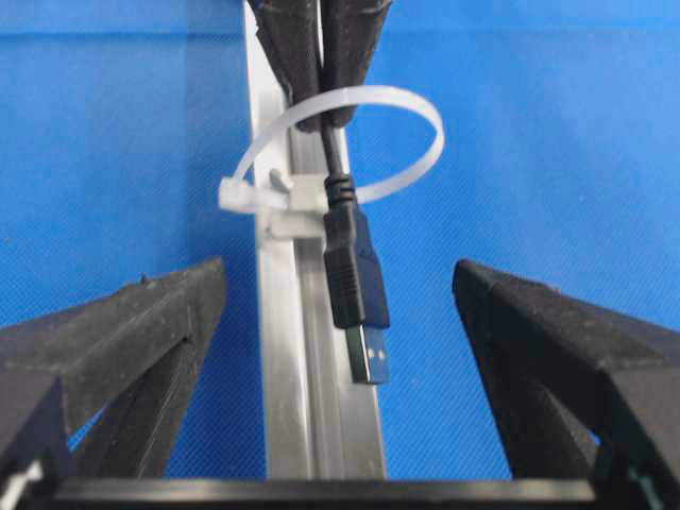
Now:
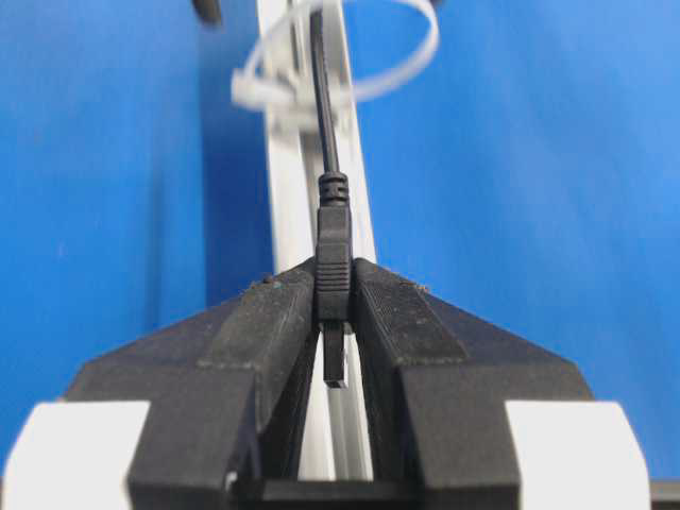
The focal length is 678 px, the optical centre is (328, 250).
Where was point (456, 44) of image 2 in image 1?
[463, 130]
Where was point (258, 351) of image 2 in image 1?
on the gripper
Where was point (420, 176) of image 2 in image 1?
[424, 278]
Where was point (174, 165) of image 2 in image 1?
[159, 264]
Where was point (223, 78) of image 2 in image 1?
[214, 167]
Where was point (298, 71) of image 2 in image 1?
[293, 174]
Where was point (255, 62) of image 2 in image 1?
[246, 165]
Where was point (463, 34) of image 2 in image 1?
[470, 120]
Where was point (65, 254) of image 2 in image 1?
hidden
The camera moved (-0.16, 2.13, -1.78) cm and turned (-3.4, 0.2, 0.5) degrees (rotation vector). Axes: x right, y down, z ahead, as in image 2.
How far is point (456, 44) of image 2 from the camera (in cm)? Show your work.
Match in image 1: (463, 130)
Lens distortion: small
Without the rotation = (463, 130) rotated by (3.4, -0.2, -0.5) degrees = (461, 87)
Parallax in y = 87 - 44 = 43 px
Pixels from centre = 87 - 250 = -163 px
Depth = (focal length × move down - pixels from centre × move ahead) / parallax = (678 × 2.13 - (-163) × (-1.78)) / 43 = (1444.14 - 290.14) / 43 = 1154 / 43 = 26.8 cm
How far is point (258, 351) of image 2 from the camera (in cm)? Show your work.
Match in image 1: it moves with the camera, so can't triangulate
Depth ≈ 8.2 cm
